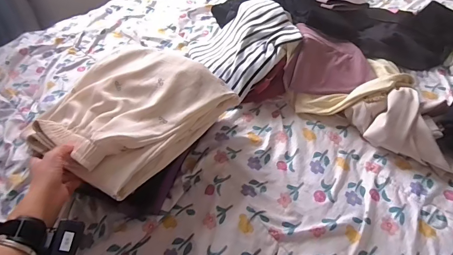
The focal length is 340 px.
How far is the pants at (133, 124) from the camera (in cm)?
67.5
